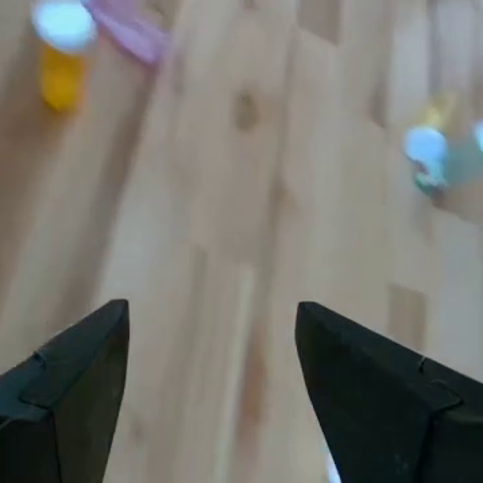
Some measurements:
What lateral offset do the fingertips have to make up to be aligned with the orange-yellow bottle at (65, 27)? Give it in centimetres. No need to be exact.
left: 7 cm
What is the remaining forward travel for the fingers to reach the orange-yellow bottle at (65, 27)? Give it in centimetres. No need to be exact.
roughly 14 cm
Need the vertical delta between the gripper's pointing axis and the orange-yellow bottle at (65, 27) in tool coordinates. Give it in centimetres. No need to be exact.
up: 8 cm
